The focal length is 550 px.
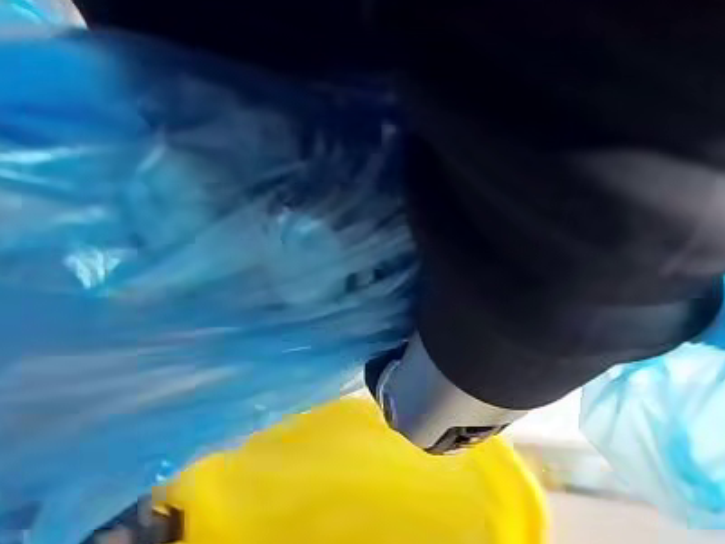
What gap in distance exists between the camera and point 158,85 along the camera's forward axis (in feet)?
0.337

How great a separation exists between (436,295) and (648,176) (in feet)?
0.143

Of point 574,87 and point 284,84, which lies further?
point 284,84

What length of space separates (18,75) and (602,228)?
96mm

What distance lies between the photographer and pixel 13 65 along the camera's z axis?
0.102m

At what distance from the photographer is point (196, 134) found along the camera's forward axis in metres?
0.105

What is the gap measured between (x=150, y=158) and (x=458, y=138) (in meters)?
0.060

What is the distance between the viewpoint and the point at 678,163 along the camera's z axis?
0.190 feet

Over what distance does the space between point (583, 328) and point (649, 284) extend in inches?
0.54

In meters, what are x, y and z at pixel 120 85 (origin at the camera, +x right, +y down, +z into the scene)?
(-0.040, -0.030, 0.103)

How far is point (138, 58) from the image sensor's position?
0.102 m

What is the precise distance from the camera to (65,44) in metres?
0.101

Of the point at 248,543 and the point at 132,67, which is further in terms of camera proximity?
the point at 248,543

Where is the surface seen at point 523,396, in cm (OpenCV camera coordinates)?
(3.2, 2.5, 10.4)

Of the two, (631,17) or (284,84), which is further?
(284,84)

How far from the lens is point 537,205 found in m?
0.068

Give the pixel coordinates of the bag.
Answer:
[65, 290]

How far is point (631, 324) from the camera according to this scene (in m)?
0.082
